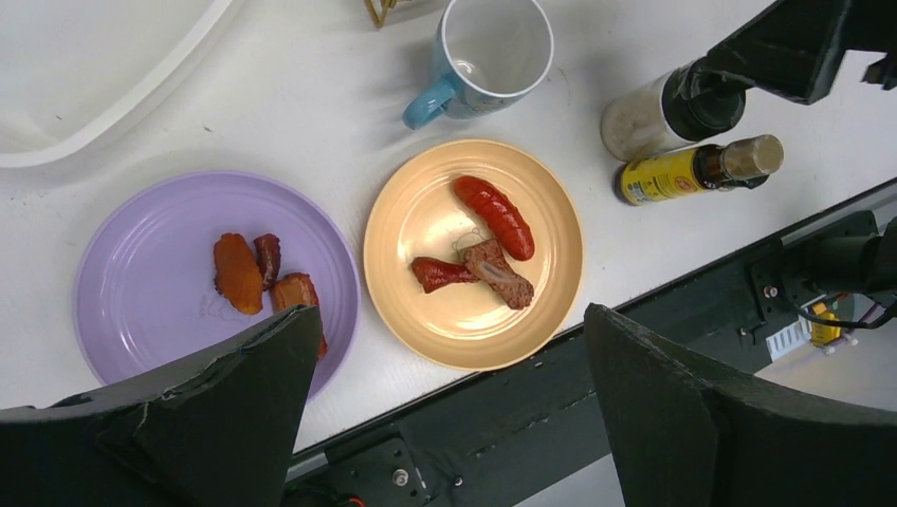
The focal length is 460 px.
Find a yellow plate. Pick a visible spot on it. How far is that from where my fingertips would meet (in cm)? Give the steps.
Where the fingertips would meet: pixel (450, 315), depth ≈ 14.9 cm
Yellow plate: pixel (456, 324), depth ≈ 40.7 cm
Forward = object depth − fingertip depth = 40.7 − 14.9 = 25.8 cm
Right of the fingertips ≈ 0.3 cm
Down from the fingertips ≈ 4.1 cm
Straight-line distance = √(forward² + right² + down²) = √(25.8² + 0.3² + 4.1²) = 26.1 cm
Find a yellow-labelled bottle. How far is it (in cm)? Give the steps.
Location: (708, 168)
Edge pixels: (694, 148), (702, 191)
Size in pixels = √((702 − 694)² + (191 − 148)²) = 44 px
True size ≈ 3.5 cm
Depth = focal length × true size / size in pixels = 460 × 3.5 / 44 = 36.6 cm
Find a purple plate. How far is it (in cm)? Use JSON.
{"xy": [153, 314], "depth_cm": 34.6}
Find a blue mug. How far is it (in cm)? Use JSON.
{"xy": [493, 48], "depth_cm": 37.6}
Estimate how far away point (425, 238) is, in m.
0.40
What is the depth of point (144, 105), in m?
0.29
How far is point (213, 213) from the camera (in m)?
0.36
